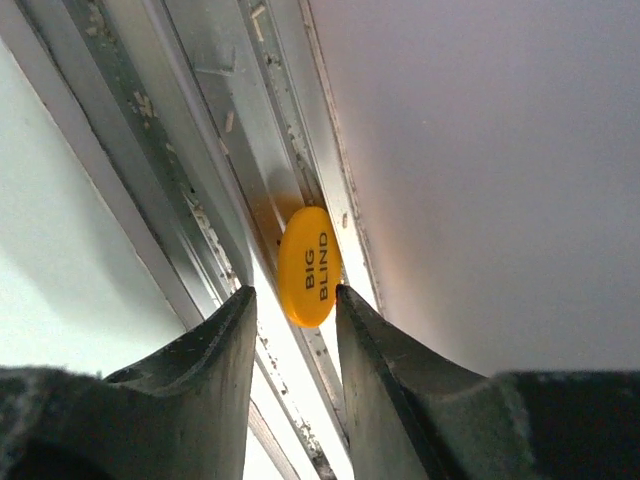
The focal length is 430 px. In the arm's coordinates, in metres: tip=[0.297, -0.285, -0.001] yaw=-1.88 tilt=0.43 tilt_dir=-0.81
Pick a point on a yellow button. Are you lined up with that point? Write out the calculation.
Yellow button: at (310, 255)
Spot straight below the gripper: (290, 275)
Offset right in the picture ≈ 0.010 m
Offset up in the picture ≈ 0.002 m
Picture right, in the arm's axes = (cos(yaw), sin(yaw)) = (cos(-1.88), sin(-1.88)) = (-0.304, -0.953)
Picture up, in the arm's axes = (-sin(yaw), cos(yaw)) = (0.953, -0.304)
Move = offset right × picture right + offset up × picture up = 0.010 × (-0.304, -0.953) + 0.002 × (0.953, -0.304) = (-0.001, -0.010) m
New position = tip + move = (0.297, -0.285) + (-0.001, -0.010) = (0.296, -0.295) m
Length of the move = √((-0.001)² + (-0.010)²) = 0.010 m
Lined up (within 0.02 m)? 0.010 < 0.02, so yes
